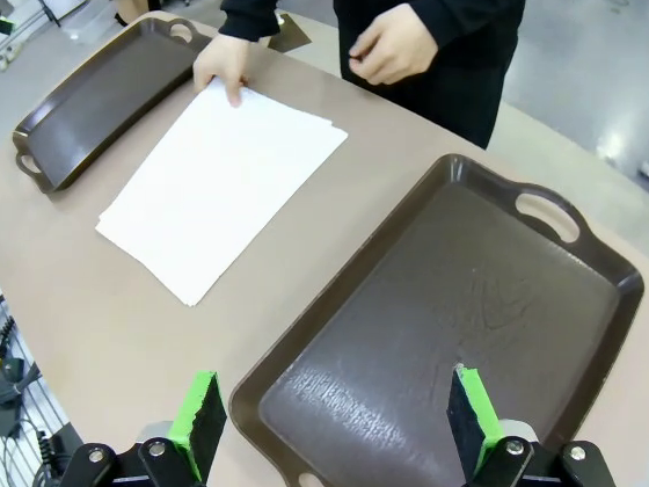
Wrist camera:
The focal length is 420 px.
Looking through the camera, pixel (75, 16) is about 271 centimetres away.
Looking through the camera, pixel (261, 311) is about 44 centimetres away.
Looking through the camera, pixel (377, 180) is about 50 centimetres away.
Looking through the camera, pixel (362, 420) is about 37 centimetres away.
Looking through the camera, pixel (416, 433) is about 36 centimetres away.
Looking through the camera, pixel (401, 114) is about 55 centimetres away.
